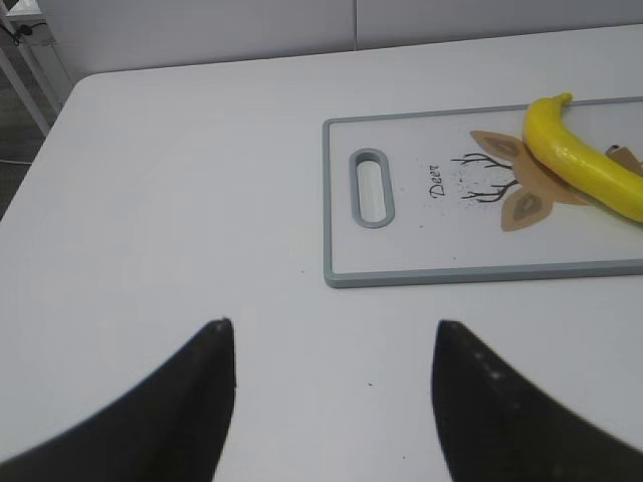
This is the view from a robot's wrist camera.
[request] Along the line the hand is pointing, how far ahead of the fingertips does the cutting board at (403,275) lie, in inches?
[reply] 10.7 in.
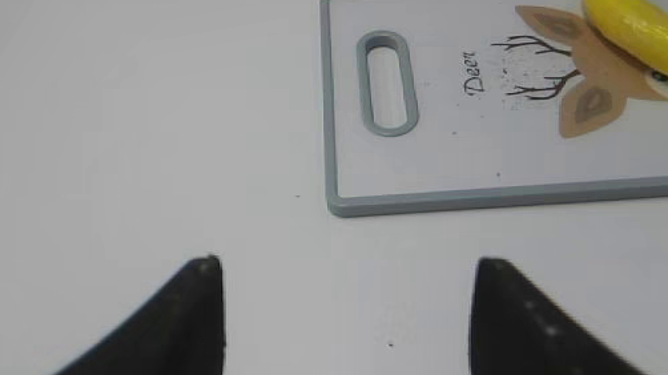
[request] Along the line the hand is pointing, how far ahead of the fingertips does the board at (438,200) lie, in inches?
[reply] 10.7 in.
